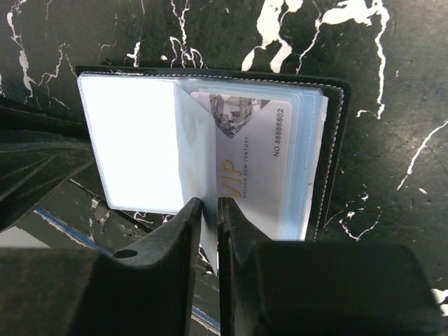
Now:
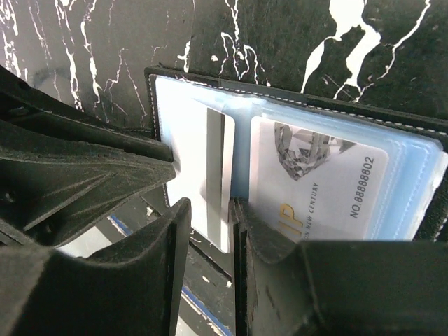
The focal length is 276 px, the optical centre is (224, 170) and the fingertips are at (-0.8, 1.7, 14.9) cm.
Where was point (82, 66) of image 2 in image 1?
[10, 59]
